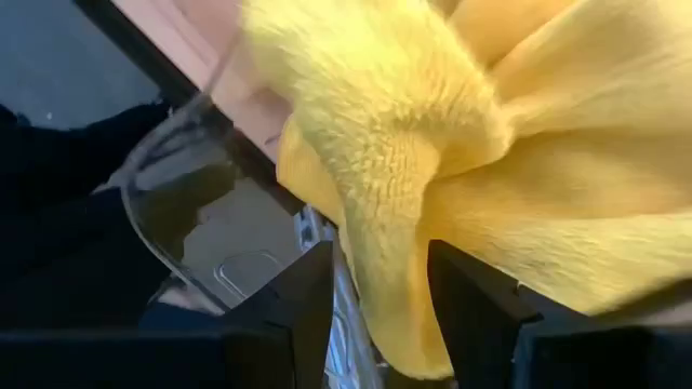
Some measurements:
Operator: How far from the camera would you say the bright yellow microfiber towel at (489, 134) is? Roughly is fine. Tell me briefly.
Robot: Depth: 5 inches.
Operator: Which way must you shift to be aligned with the bright yellow microfiber towel: left or right? Tell me briefly.
Robot: Hmm, right.
Operator: In the robot's wrist image, does the tool tip move up or down to aim at the bright yellow microfiber towel? Tell me briefly.
Robot: Up, toward the bright yellow microfiber towel.
